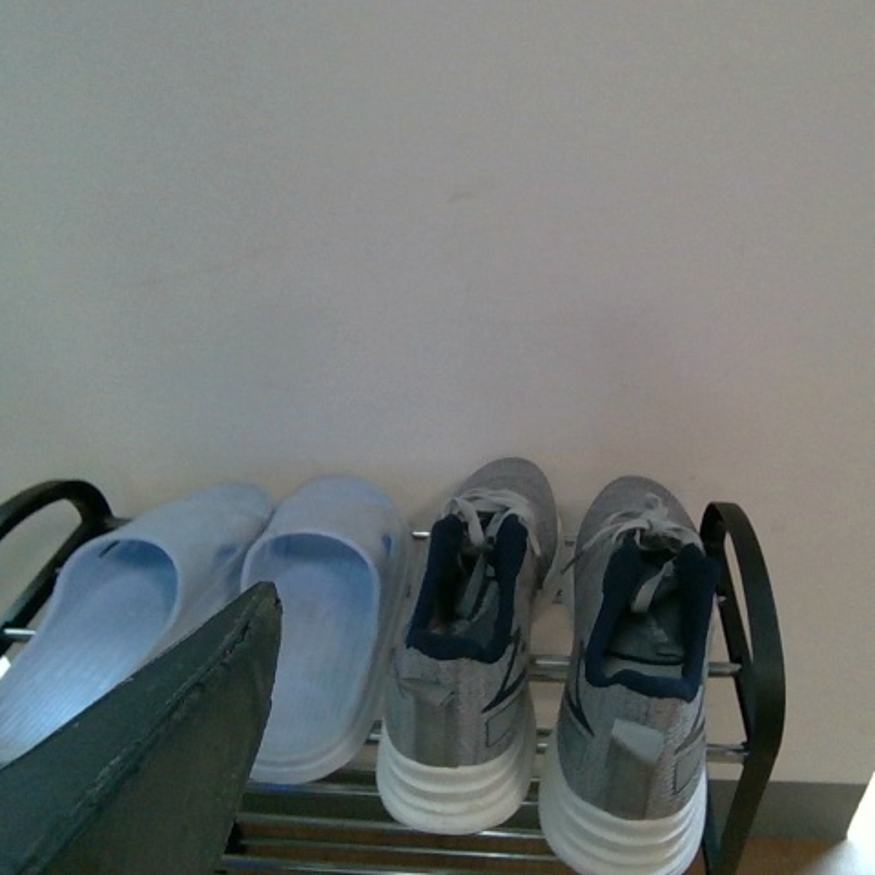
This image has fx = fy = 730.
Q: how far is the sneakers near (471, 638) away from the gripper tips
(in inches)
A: 10.0
